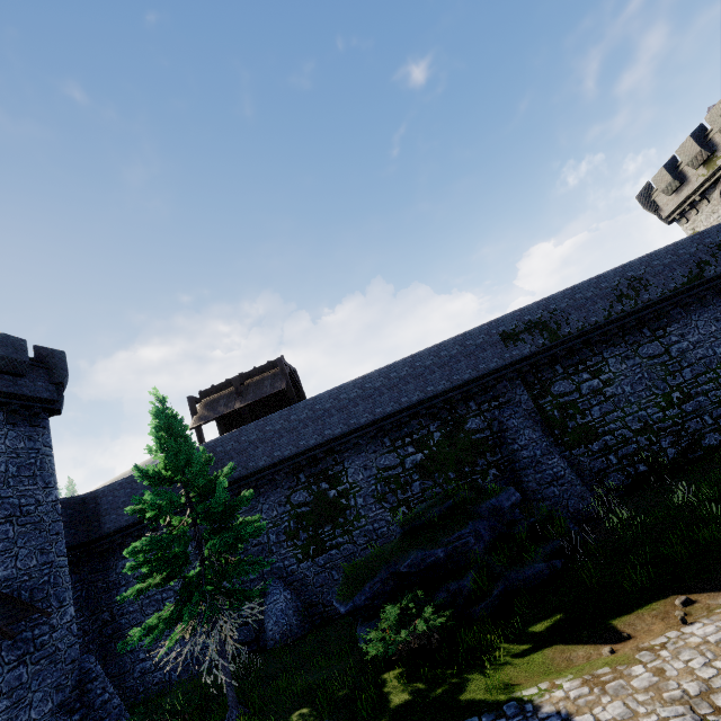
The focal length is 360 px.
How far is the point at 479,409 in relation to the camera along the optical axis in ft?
63.3

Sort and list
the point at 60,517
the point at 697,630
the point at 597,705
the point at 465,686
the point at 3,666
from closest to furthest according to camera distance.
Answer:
the point at 597,705
the point at 697,630
the point at 465,686
the point at 3,666
the point at 60,517

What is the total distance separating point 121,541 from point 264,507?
8090 millimetres

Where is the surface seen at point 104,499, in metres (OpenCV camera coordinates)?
(-14.37, 7.80, 20.22)

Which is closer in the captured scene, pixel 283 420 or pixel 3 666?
pixel 3 666

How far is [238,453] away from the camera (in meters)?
19.9

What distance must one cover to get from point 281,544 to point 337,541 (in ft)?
9.84

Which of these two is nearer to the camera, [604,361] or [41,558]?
[41,558]

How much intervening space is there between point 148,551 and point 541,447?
1651cm

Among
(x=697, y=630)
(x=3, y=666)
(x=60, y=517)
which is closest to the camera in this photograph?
(x=697, y=630)

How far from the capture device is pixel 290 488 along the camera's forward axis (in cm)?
1953

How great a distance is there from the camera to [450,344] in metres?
19.9

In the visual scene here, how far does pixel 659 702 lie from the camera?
233 inches

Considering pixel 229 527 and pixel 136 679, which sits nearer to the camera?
pixel 229 527

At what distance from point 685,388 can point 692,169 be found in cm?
1658

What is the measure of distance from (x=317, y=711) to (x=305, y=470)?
35.1ft

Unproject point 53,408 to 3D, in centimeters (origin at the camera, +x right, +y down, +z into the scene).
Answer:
(-1504, 234, 1766)

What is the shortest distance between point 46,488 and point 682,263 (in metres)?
33.4

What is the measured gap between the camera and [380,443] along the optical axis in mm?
19516

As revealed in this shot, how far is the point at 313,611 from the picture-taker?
17.8 meters

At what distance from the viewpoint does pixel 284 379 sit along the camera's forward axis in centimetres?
2144

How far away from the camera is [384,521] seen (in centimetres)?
1847

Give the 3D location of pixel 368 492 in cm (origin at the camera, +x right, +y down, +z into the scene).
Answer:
(44, 695, 1894)
